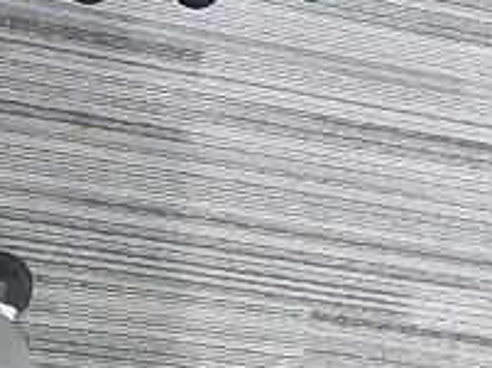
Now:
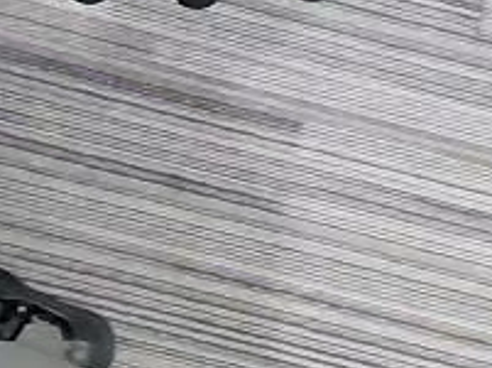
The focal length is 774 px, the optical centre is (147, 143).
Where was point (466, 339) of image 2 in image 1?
[366, 245]
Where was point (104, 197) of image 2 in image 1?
[10, 140]
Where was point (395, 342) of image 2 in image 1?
[301, 254]
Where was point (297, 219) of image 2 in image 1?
[202, 146]
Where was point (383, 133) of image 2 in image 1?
[279, 56]
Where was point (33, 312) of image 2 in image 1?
out of view
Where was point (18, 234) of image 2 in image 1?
out of view
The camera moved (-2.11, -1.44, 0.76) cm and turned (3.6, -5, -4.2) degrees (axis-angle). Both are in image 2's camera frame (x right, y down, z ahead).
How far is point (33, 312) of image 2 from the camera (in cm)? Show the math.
Same point in image 1: out of view, so can't triangulate
Depth by eye ≈ 57.5 cm
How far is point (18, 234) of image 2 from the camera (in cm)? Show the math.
Same point in image 1: out of view, so can't triangulate
Depth by eye ≈ 61.1 cm
